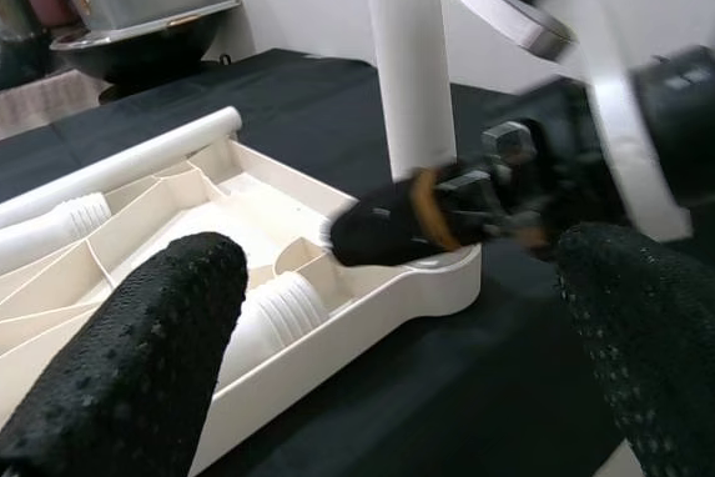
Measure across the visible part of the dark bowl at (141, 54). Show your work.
Physical size ≈ 24.7 cm
Edges: (70, 64), (210, 45)
Size in pixels = sqrt((210 - 70)^2 + (64 - 45)^2) = 141 px
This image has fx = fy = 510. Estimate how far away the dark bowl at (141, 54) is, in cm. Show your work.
Distance from the camera = focal length * physical size / size in pixels = 510 * 24.7 / 141 = 89.3 cm
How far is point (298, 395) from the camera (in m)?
0.239
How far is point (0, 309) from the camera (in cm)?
31.6
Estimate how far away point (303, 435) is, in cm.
22.7
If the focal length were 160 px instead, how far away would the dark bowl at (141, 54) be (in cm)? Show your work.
Distance from the camera = focal length * physical size / size in pixels = 160 * 24.7 / 141 = 28.0 cm
